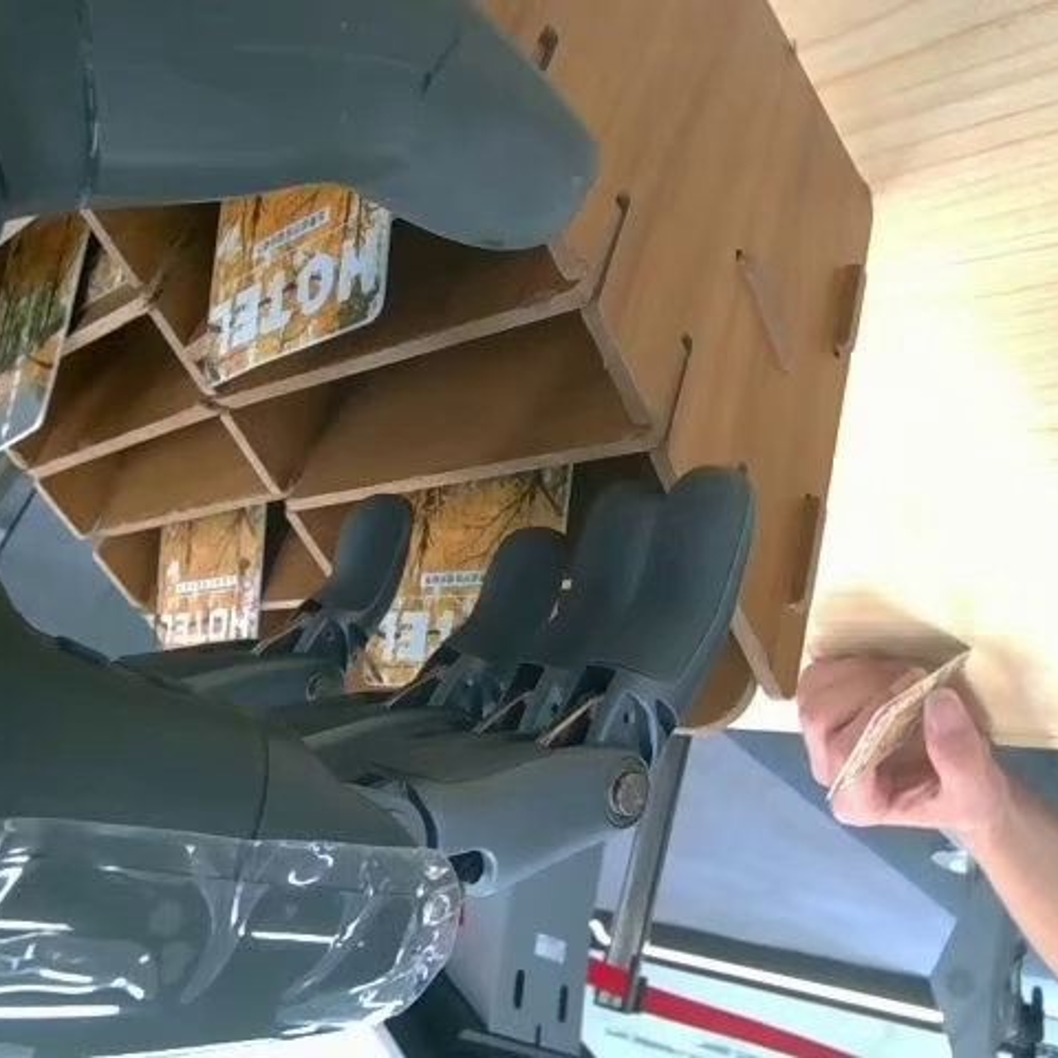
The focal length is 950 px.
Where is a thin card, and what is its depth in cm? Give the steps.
Position in the image: (895, 717)
Edges: (829, 788), (966, 651)
Apparent span = sqrt((966 - 829)^2 + (788 - 651)^2) = 194 px
Actual span: about 9.0 cm
Distance from the camera = focal length * actual span / apparent span = 950 * 9.0 / 194 = 44.1 cm
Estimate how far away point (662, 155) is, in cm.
16.0
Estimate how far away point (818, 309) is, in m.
0.20
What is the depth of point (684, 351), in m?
0.16
